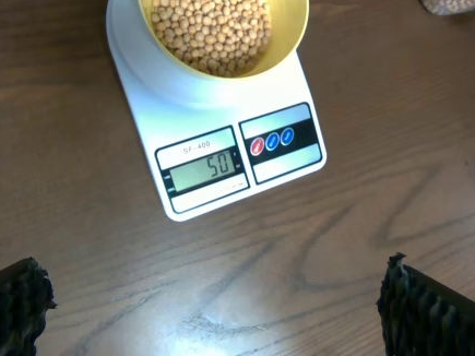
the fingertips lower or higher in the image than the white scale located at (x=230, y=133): lower
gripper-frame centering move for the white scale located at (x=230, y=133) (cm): right by 1.1 / down by 3.8
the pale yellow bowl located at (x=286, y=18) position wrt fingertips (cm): right by 5.2 / up by 5.1 / forward by 21.6
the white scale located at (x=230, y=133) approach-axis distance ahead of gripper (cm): 20.3
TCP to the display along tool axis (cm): 18.9
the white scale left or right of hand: right
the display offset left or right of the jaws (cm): left by 0.4
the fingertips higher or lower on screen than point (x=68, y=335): higher
